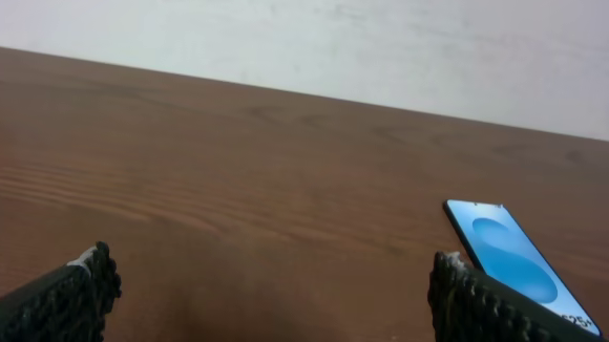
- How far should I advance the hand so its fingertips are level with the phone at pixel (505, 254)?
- 18.3 centimeters.
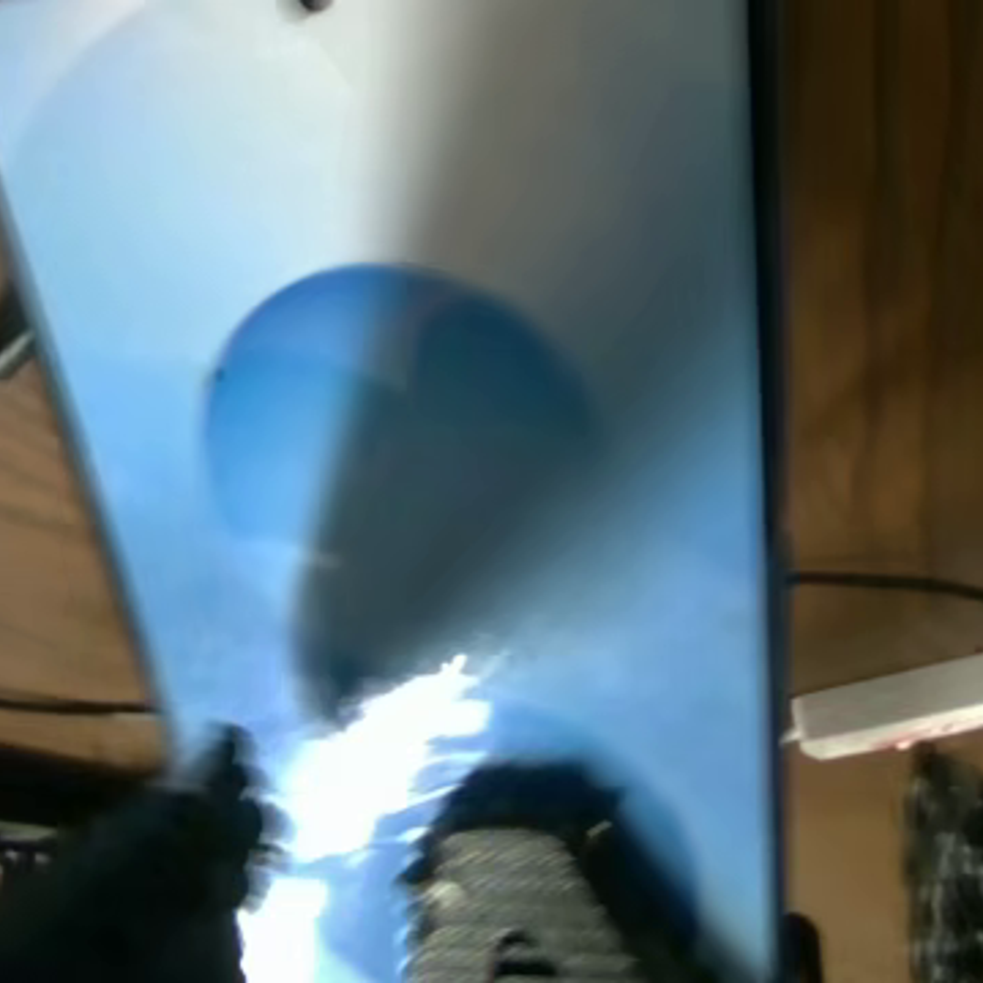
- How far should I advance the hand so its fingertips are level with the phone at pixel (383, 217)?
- 1.3 centimeters.
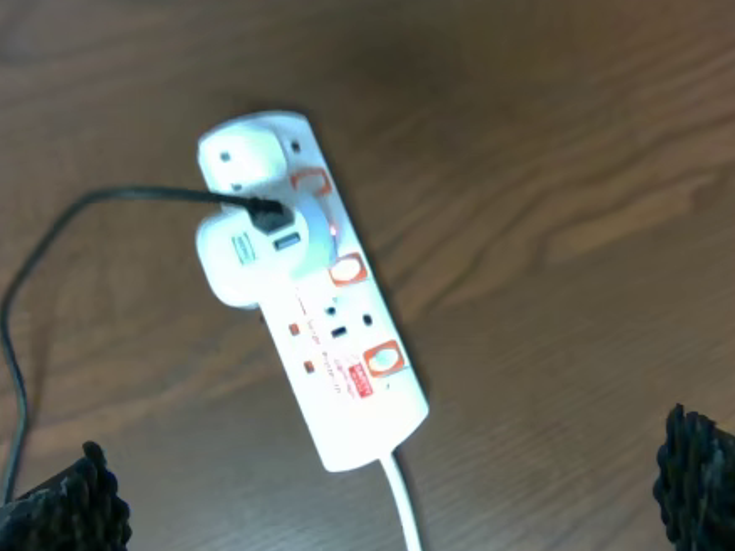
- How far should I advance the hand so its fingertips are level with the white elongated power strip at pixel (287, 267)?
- 18.3 centimeters.
